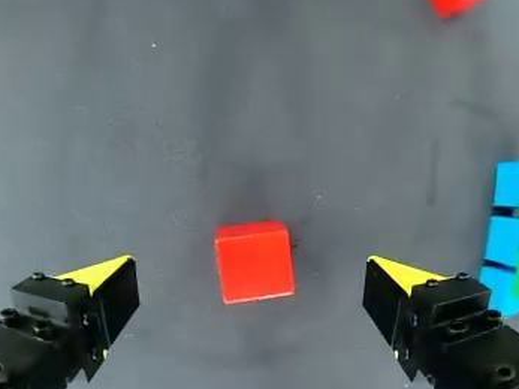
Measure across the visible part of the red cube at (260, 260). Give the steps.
True size ≈ 3.1 cm
Endpoints: (218, 266), (292, 257)
Size in the image = √((292 - 218)² + (266 - 257)²) = 75 px
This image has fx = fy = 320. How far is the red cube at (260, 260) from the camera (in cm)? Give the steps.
Depth = focal length × true size / size in the image = 320 × 3.1 / 75 = 13.2 cm
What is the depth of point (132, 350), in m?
0.14
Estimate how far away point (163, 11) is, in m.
0.16
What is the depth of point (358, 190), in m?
0.16
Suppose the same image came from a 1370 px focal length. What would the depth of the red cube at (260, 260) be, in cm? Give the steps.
Depth = focal length × true size / size in the image = 1370 × 3.1 / 75 = 56.6 cm
